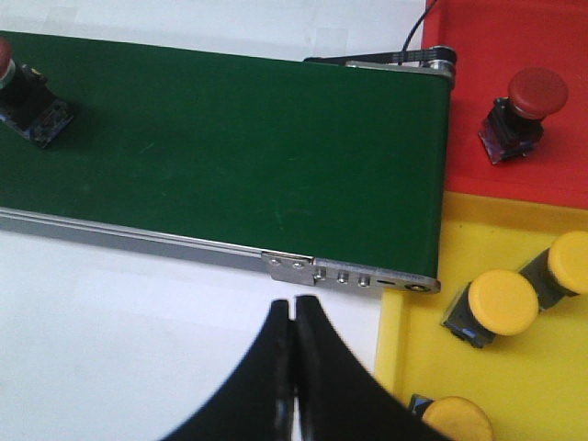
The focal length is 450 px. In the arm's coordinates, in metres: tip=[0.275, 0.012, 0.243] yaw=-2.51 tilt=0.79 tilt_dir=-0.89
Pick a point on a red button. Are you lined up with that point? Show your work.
Red button: at (537, 91)
Where the gripper would land if it went straight down: (320, 389)
Gap right in the image ≈ 0.157 m
Gap up in the image ≈ 0.180 m
Image right, in the arm's axes = (cos(yaw), sin(yaw)) = (cos(-2.51), sin(-2.51)) = (-0.807, -0.590)
Image up, in the arm's axes = (-sin(yaw), cos(yaw)) = (0.590, -0.807)
Move = gap right × image right + gap up × image up = 0.157 × (-0.807, -0.590) + 0.180 × (0.590, -0.807) = (-0.020, -0.238) m
Goal = tip + move = (0.275, 0.012) + (-0.020, -0.238) = (0.255, -0.226) m
Distance to move = √((-0.020)² + (-0.238)²) = 0.239 m
Lined up (within 0.02 m)? 0.239 ≥ 0.02, so no
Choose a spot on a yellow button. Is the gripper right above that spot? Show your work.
Yellow button: at (503, 300)
Where the gripper would land if it went straight down: (320, 389)
Gap right in the image ≈ 0.109 m
Gap up in the image ≈ 0.040 m
Image right, in the arm's axes = (cos(yaw), sin(yaw)) = (cos(-2.51), sin(-2.51)) = (-0.807, -0.590)
Image up, in the arm's axes = (-sin(yaw), cos(yaw)) = (0.590, -0.807)
Move = gap right × image right + gap up × image up = 0.109 × (-0.807, -0.590) + 0.040 × (0.590, -0.807) = (-0.064, -0.097) m
Goal = tip + move = (0.275, 0.012) + (-0.064, -0.097) = (0.211, -0.085) m
Distance to move = √((-0.064)² + (-0.097)²) = 0.116 m
Lined up (within 0.02 m)? 0.116 ≥ 0.02, so no
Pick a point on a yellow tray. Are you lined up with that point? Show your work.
Yellow tray: at (527, 378)
Where the gripper would land if it went straight down: (320, 389)
Gap right in the image ≈ 0.143 m
Gap up in the image ≈ 0.004 m
Image right, in the arm's axes = (cos(yaw), sin(yaw)) = (cos(-2.51), sin(-2.51)) = (-0.807, -0.590)
Image up, in the arm's axes = (-sin(yaw), cos(yaw)) = (0.590, -0.807)
Move = gap right × image right + gap up × image up = 0.143 × (-0.807, -0.590) + 0.004 × (0.590, -0.807) = (-0.113, -0.088) m
Goal = tip + move = (0.275, 0.012) + (-0.113, -0.088) = (0.162, -0.076) m
Distance to move = √((-0.113)² + (-0.088)²) = 0.143 m
Lined up (within 0.02 m)? 0.143 ≥ 0.02, so no
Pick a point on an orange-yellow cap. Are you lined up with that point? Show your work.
Orange-yellow cap: at (452, 415)
Where the gripper would land if it went straight down: (320, 389)
Gap right in the image ≈ 0.071 m
Gap up in the image ≈ -0.018 m
Image right, in the arm's axes = (cos(yaw), sin(yaw)) = (cos(-2.51), sin(-2.51)) = (-0.807, -0.590)
Image up, in the arm's axes = (-sin(yaw), cos(yaw)) = (0.590, -0.807)
Move = gap right × image right + gap up × image up = 0.071 × (-0.807, -0.590) + (-0.018) × (0.590, -0.807) = (-0.068, -0.027) m
Goal = tip + move = (0.275, 0.012) + (-0.068, -0.027) = (0.207, -0.015) m
Distance to move = √((-0.068)² + (-0.027)²) = 0.073 m
Lined up (within 0.02 m)? 0.073 ≥ 0.02, so no
